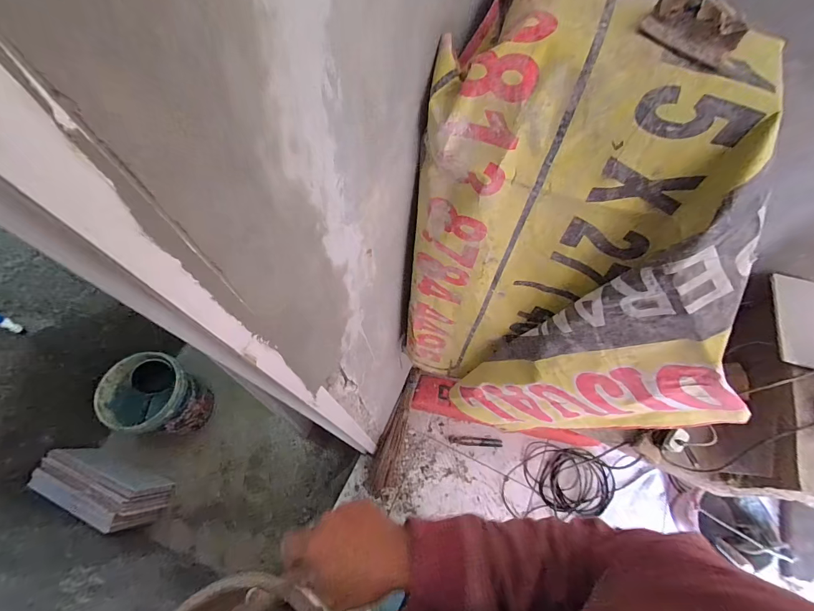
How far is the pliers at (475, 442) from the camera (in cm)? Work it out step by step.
Edges: (447, 439), (502, 444)
Physical size across the line of sight ≈ 23.6 cm
Size in pixels = sqrt((502 - 447)^2 + (444 - 439)^2) = 55 px
Focal length ≈ 350 px
Distance from the camera = focal length * physical size / size in pixels = 350 * 23.6 / 55 = 150.2 cm
